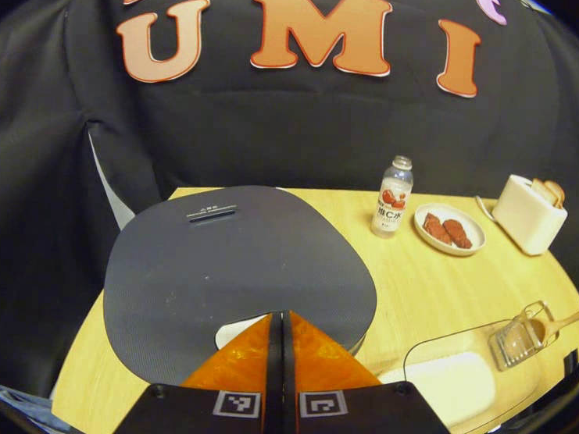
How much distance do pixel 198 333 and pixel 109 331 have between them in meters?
0.073

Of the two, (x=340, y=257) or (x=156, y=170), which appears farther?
(x=156, y=170)

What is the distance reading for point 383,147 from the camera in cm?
59.1

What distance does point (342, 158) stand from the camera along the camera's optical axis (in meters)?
0.624

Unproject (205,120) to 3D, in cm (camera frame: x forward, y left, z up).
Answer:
(59.1, 22.1, 29.2)

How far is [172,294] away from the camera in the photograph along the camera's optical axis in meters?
0.164

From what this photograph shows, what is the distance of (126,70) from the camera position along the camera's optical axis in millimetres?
519

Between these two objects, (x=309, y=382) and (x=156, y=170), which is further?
(x=156, y=170)

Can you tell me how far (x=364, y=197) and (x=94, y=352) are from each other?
726 millimetres

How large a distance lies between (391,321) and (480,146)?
618mm

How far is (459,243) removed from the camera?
0.468 meters

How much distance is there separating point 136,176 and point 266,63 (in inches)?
26.02

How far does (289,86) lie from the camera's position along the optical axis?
51.4 cm

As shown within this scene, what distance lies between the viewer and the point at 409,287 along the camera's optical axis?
0.376m

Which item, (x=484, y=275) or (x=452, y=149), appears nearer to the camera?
(x=484, y=275)

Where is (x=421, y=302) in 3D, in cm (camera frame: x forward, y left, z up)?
(34.4, -21.6, -15.7)

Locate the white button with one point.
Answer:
(235, 331)

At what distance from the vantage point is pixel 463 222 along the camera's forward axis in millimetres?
535
